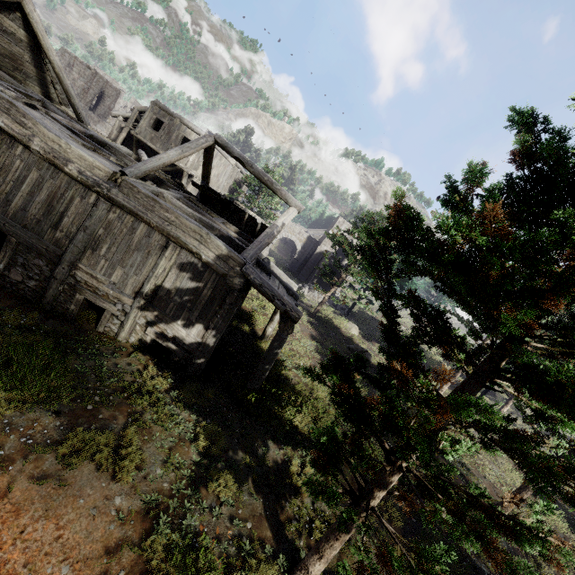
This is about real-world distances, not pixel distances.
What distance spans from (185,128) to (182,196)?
1249cm

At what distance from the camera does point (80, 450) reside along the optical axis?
542 centimetres

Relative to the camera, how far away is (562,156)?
373 centimetres

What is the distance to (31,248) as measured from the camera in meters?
8.62

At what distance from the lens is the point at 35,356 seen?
6477 mm

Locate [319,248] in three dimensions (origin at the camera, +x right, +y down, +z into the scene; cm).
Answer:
(424, -520, 3822)

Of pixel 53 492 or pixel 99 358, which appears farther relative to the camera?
pixel 99 358

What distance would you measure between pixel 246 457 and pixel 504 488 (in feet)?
44.0

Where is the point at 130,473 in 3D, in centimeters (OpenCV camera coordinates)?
(-299, 355, 548)

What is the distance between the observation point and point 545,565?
1016cm

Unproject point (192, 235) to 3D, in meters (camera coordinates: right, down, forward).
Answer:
(-2.90, -1.58, 8.78)

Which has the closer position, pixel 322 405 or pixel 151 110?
pixel 322 405

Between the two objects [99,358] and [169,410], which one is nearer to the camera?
[169,410]

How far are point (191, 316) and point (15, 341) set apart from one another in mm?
4239

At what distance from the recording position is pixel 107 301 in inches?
354

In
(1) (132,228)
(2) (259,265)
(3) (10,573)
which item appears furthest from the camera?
(2) (259,265)

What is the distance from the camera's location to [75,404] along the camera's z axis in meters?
6.18

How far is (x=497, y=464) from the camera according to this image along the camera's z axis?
1552 cm

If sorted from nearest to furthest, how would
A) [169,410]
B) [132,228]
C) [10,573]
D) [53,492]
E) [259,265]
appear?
[10,573] < [53,492] < [169,410] < [132,228] < [259,265]

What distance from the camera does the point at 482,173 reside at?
10.9ft

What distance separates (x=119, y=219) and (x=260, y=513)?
8.71m

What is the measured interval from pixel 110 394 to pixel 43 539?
304 centimetres

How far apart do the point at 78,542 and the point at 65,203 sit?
8343mm
